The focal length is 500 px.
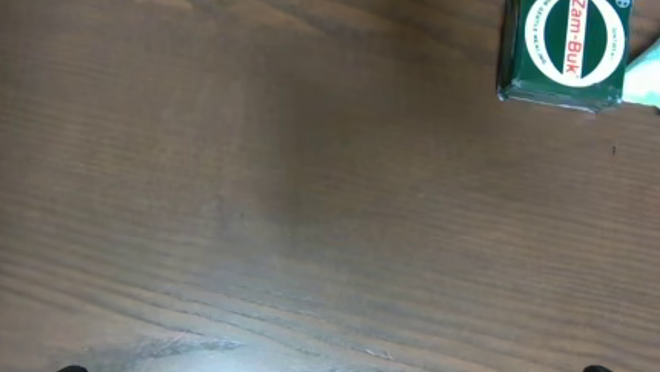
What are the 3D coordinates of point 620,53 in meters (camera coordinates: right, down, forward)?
(0.156, -0.071, 0.271)

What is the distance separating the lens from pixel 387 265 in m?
0.278

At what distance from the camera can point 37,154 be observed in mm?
283

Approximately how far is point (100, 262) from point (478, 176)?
0.717 ft

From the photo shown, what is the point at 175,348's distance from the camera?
0.270 meters

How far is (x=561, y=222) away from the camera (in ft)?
0.930

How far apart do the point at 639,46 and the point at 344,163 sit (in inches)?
7.41

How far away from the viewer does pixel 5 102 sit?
286 millimetres

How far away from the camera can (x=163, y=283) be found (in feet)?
0.900

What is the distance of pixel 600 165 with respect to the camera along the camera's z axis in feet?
0.946

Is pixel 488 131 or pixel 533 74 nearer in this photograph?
pixel 533 74

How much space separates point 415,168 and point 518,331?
0.108 meters

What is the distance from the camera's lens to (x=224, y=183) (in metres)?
0.283

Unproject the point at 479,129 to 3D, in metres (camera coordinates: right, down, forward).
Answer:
(0.086, -0.032, 0.290)

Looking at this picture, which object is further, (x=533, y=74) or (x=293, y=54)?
(x=293, y=54)

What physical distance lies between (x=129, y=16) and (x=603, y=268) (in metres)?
0.309

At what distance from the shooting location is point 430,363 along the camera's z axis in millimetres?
271

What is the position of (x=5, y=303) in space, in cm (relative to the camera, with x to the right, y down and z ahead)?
(-18.0, 6.5, 27.1)

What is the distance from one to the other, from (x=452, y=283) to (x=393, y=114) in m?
0.102

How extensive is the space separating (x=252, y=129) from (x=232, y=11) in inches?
2.80
